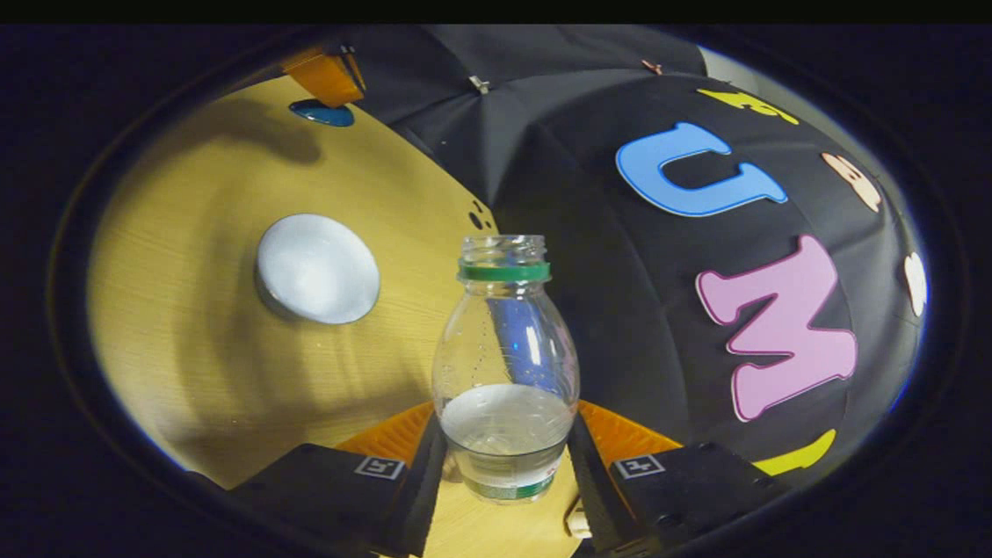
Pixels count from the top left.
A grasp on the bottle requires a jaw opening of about 0.055 metres.
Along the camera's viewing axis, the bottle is 0.098 metres out.
